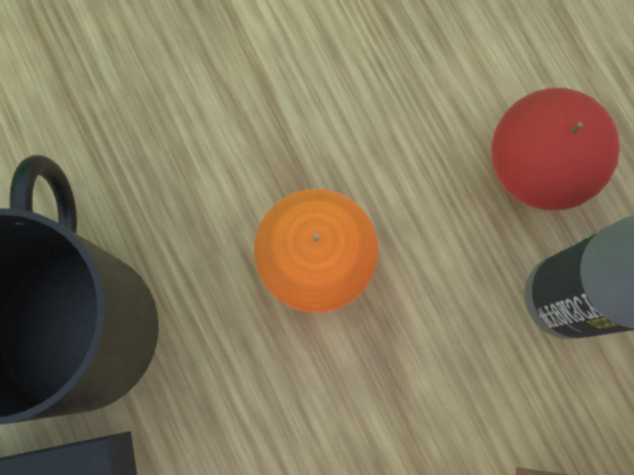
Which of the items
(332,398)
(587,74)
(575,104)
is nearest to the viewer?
(575,104)

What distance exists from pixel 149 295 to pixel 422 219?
0.527ft

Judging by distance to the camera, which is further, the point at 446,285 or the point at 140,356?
the point at 446,285

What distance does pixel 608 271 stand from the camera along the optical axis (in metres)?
0.301

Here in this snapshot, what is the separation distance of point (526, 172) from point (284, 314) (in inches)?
5.98

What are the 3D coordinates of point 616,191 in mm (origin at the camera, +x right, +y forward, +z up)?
(174, 425, 27)

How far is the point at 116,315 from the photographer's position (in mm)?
324

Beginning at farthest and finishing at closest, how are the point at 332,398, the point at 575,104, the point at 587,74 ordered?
1. the point at 587,74
2. the point at 332,398
3. the point at 575,104

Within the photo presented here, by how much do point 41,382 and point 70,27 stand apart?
0.213 m

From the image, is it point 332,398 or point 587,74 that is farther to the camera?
point 587,74

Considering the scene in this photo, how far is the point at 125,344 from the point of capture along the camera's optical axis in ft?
1.132

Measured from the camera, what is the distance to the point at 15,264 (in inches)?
15.38

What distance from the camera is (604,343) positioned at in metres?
0.408

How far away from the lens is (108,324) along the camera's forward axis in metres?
0.313

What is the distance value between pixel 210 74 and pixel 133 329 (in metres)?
0.168

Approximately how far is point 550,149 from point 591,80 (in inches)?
3.86

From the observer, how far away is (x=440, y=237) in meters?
0.420

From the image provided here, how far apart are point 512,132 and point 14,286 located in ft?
0.936

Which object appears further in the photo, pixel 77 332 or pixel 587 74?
pixel 587 74

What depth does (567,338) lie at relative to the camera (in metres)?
0.408

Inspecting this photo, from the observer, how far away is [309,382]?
40.5cm

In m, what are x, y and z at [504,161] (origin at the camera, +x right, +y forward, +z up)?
(0.099, 0.386, 0.040)

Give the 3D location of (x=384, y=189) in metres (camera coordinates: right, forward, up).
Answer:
(0.040, 0.426, 0.028)
